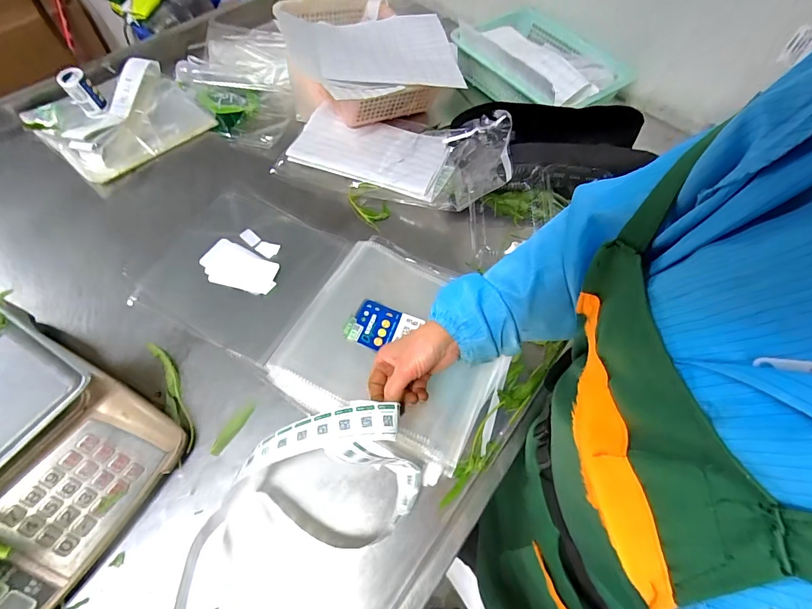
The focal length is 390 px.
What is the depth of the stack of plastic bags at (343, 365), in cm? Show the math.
Opposite edges: (314, 297), (493, 407)
Physical size ≈ 32.3 cm
Size in pixels = √((493 - 314)² + (407 - 297)²) = 210 px
Depth = focal length × physical size / size in pixels = 390 × 32.3 / 210 = 60.0 cm
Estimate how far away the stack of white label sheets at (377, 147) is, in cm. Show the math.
Opposite edges: (301, 130), (440, 172)
Physical size ≈ 30.5 cm
Size in pixels = √((440 - 301)² + (172 - 130)²) = 145 px
Depth = focal length × physical size / size in pixels = 390 × 30.5 / 145 = 82.0 cm
